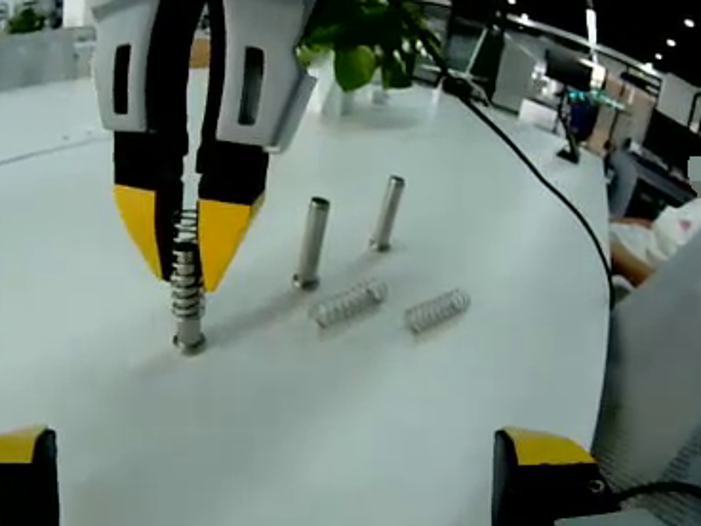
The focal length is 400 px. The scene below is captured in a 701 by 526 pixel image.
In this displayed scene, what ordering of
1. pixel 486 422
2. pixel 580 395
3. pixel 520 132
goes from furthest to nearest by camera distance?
pixel 520 132 → pixel 580 395 → pixel 486 422

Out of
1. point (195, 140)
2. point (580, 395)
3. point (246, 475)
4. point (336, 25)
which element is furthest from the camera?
point (336, 25)

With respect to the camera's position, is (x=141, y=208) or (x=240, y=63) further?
(x=141, y=208)

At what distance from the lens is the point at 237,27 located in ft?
0.351

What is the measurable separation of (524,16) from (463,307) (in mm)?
6463

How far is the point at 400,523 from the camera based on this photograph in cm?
13.7

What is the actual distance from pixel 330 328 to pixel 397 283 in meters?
0.076

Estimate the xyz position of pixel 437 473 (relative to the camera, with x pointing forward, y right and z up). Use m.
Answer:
(0.161, 0.043, -0.093)

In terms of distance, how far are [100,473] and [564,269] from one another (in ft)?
1.377

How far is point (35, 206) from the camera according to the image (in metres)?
0.261

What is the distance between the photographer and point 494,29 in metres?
1.695

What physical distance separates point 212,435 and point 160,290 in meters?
0.104

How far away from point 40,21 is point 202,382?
3.331 m

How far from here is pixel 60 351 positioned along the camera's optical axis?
159 millimetres

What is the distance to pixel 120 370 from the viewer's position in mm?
163

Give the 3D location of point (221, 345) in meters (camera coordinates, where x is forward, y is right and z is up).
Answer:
(0.196, -0.065, -0.043)

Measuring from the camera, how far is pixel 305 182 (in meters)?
0.413

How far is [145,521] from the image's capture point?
0.110 meters

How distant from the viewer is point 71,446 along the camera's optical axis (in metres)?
0.122

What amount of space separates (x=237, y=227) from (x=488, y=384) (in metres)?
0.166

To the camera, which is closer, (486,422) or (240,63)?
(240,63)

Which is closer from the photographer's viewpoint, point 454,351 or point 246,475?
point 246,475

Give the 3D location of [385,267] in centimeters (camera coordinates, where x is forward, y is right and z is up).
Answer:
(30.0, 2.6, -0.3)
